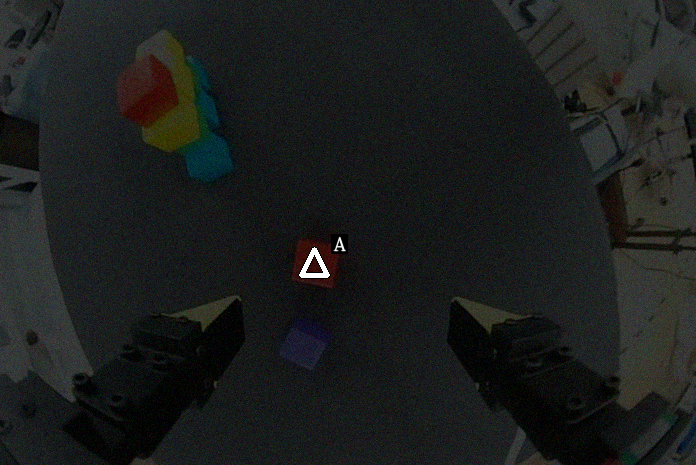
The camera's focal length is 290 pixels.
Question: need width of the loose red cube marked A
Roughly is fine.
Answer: 33 mm

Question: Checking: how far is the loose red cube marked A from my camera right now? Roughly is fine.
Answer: 203 mm

